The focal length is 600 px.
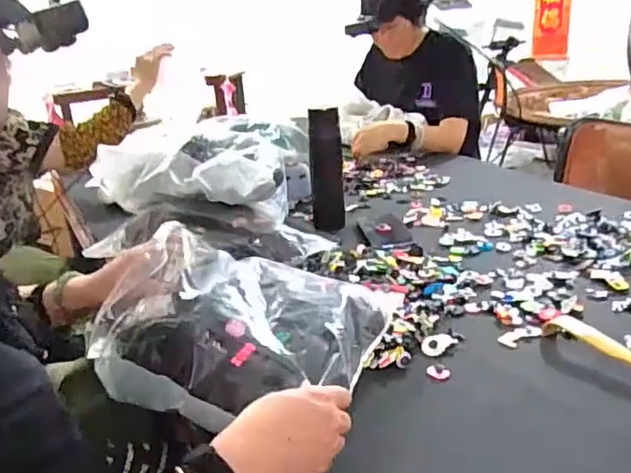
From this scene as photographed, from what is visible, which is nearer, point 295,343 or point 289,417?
point 289,417

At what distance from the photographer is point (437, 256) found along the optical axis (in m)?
0.999

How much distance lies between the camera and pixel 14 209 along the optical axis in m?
1.448

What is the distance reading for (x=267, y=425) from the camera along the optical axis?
478 mm

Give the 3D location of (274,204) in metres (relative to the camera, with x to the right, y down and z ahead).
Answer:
(-0.078, -0.060, 1.136)

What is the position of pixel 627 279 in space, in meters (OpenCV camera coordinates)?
(0.447, 0.063, 0.879)

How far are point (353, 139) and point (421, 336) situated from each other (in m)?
0.953

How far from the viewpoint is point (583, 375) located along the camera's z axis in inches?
27.31

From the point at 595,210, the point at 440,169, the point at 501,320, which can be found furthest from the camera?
the point at 440,169

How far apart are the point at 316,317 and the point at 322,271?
324mm

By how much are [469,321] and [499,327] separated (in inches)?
1.51

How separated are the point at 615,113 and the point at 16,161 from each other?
72.85 inches

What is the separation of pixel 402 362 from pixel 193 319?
251mm

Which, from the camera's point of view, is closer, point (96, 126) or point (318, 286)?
point (318, 286)

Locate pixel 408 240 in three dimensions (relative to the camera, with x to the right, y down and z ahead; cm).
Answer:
(16.4, 0.8, 106.1)

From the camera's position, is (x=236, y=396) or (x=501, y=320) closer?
(x=236, y=396)

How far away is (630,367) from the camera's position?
69.0 centimetres

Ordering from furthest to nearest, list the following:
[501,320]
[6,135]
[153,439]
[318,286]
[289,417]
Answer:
[6,135], [153,439], [501,320], [318,286], [289,417]

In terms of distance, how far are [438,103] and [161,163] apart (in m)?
1.071

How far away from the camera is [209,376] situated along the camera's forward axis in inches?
23.88

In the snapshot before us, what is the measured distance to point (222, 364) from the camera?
0.605 meters

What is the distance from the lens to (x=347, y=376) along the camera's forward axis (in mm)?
615

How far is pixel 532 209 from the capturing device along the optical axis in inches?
46.69
